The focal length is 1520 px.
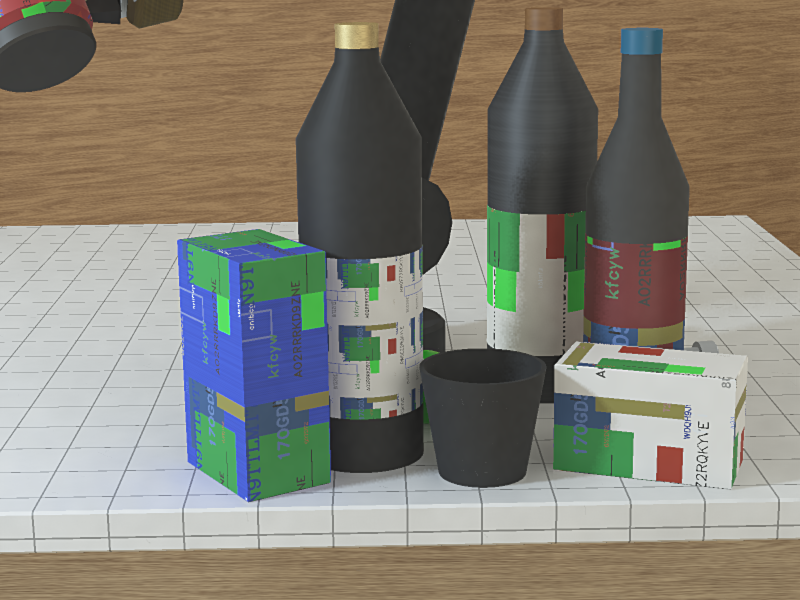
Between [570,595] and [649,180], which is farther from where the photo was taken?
[570,595]

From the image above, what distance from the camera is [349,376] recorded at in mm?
1056

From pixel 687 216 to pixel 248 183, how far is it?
281.1 cm

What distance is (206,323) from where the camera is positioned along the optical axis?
1.036 metres

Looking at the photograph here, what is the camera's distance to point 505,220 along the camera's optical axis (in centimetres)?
119.9

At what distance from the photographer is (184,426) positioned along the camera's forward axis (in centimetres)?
117.7

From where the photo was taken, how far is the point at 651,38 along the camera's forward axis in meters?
1.085

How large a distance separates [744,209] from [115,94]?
199.2 cm

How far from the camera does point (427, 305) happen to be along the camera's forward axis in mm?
1536

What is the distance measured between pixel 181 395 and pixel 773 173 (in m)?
3.654

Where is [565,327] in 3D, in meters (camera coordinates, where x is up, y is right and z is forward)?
(-0.022, 0.132, 1.210)

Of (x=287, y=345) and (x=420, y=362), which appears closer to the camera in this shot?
(x=287, y=345)

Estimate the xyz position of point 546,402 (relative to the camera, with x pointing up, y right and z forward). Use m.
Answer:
(-0.083, 0.118, 1.222)

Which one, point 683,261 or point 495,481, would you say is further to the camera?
point 683,261

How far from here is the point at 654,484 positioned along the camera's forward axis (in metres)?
1.046

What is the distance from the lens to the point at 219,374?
40.53 inches

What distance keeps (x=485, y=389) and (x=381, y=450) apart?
103mm
